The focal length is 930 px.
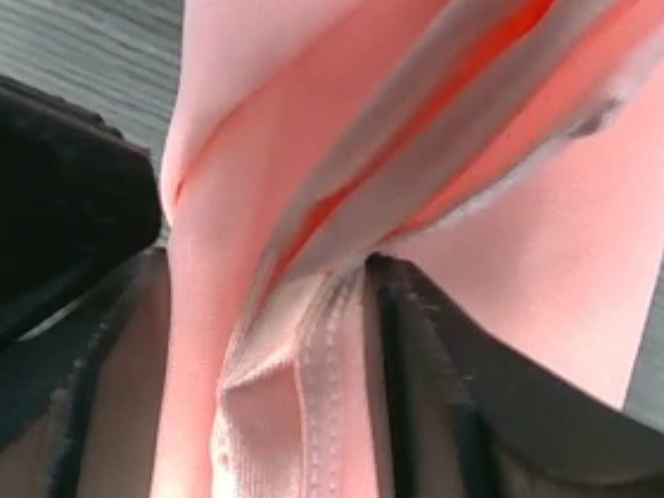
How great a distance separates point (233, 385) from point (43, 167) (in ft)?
0.224

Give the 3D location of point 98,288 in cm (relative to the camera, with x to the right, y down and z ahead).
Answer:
(-3.1, 0.5, 12.1)

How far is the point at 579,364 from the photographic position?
163 millimetres

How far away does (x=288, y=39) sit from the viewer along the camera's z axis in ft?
0.492

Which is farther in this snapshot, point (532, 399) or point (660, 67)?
point (660, 67)

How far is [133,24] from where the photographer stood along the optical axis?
16.8 cm

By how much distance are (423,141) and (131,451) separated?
0.058 m

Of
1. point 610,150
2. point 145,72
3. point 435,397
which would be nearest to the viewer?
point 435,397

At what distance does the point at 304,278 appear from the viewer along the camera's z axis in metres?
0.145

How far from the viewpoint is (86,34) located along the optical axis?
0.560 ft

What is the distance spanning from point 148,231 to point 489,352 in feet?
0.144

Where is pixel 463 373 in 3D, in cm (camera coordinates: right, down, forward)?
(1.3, 1.2, 9.7)

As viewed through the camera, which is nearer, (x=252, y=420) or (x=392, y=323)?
(x=392, y=323)

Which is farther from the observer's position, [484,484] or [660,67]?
[660,67]

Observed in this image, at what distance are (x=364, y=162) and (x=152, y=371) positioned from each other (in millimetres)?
44

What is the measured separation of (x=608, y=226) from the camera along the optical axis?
15.3 centimetres

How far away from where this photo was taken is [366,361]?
14.8 cm

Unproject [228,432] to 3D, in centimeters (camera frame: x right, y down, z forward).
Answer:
(-1.8, 3.1, 16.1)

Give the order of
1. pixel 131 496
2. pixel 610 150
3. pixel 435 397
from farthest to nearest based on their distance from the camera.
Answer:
pixel 610 150, pixel 131 496, pixel 435 397

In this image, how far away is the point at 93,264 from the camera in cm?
11.0

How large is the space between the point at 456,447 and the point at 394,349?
0.045m

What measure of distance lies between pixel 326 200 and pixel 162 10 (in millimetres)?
53

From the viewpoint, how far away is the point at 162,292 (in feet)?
0.477
